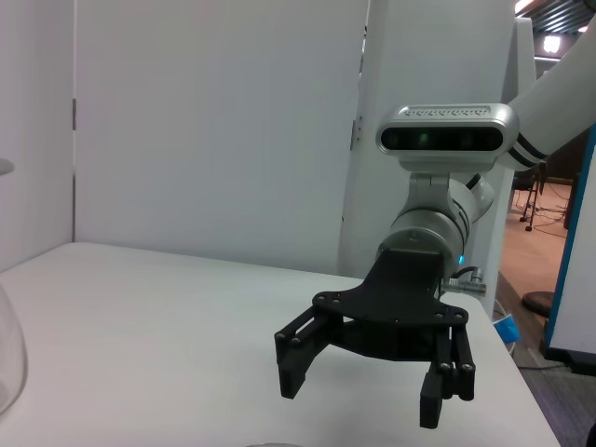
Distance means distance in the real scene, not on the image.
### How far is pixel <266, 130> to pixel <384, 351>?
20.6 inches

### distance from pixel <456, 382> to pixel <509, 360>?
13.3 inches

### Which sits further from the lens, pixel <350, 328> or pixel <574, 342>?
Pixel <574, 342>

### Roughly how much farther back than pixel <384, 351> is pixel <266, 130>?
18.6 inches

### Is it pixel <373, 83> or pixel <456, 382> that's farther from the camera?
Pixel <373, 83>

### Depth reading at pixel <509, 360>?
22.9 inches

